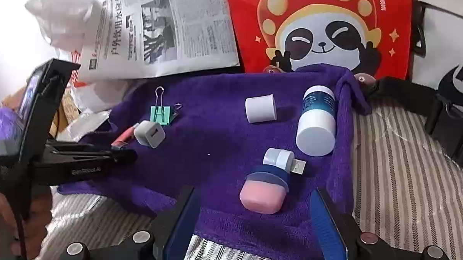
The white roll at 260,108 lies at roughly 25.8 cm from the camera.
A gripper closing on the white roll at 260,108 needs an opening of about 3.3 cm.
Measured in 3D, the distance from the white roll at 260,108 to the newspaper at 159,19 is 22.2 cm.
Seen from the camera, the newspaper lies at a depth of 31.8 cm.
